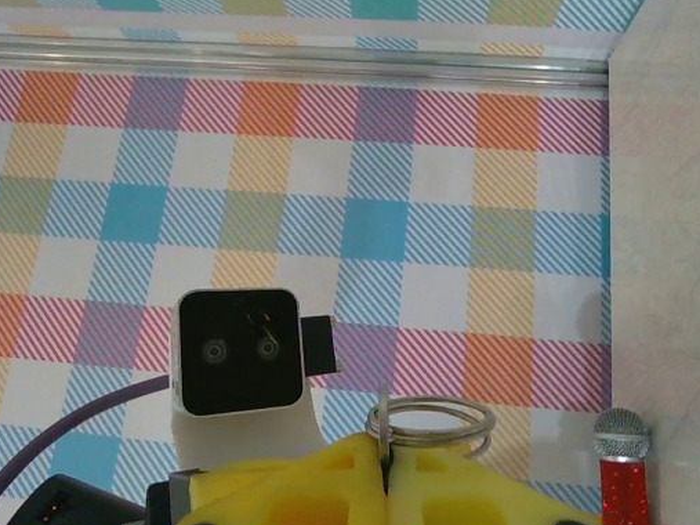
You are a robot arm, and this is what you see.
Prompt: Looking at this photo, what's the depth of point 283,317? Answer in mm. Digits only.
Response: 196

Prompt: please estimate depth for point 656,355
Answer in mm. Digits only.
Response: 491

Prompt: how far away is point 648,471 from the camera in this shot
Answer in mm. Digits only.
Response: 487

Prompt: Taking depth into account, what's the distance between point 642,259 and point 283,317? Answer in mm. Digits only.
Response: 467

